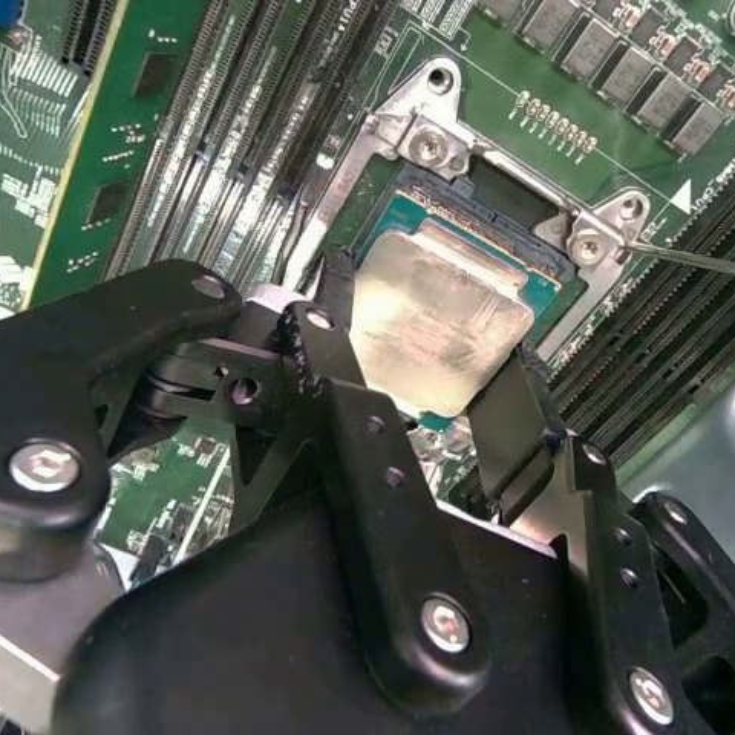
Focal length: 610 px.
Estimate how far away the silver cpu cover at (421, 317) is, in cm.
14.8
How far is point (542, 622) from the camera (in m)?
0.08
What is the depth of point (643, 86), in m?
0.13
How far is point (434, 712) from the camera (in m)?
0.06
